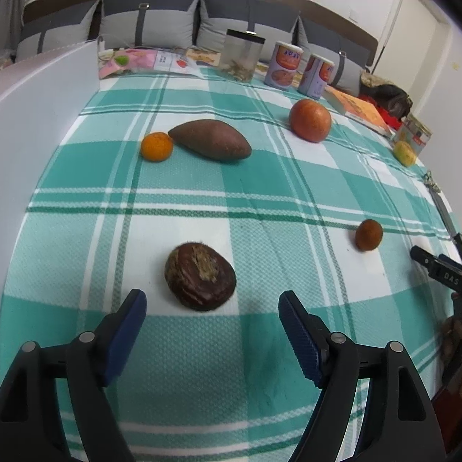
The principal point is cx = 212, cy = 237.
### With the camera at the origin and axes x right, y up, z backward, what are the coordinates of the sweet potato in cm?
[0.0, 8.7, -18.9]

